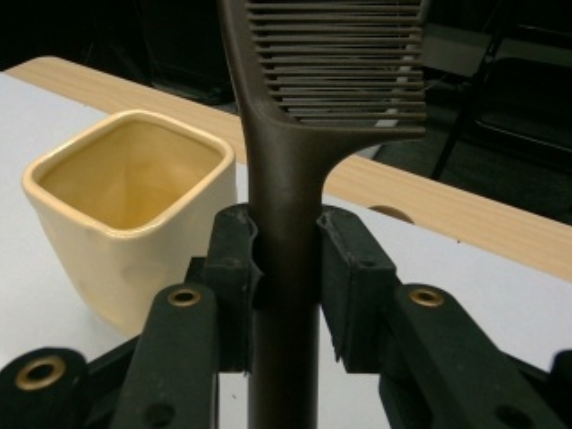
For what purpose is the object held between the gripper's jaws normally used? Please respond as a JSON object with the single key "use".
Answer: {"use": "combing and detangling hair"}
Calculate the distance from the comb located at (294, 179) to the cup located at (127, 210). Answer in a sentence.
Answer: The cup located at (127, 210) lies at a distance from the comb located at (294, 179) of about 196 millimeters.
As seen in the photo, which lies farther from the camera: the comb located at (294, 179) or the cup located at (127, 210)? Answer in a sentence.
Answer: Of the comb located at (294, 179) and the cup located at (127, 210), the camera is farther from the cup.
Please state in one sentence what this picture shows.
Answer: The picture shows a dark comb held upright between the black jaws of a gripper, with a cream-coloured, square-rimmed cup standing on a white surface to the left.
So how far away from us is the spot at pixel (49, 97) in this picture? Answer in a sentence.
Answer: The estimated depth of the spot at pixel (49, 97) from the camera is 423 millimeters.
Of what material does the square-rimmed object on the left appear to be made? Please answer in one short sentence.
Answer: It appears to be made of glazed ceramic.
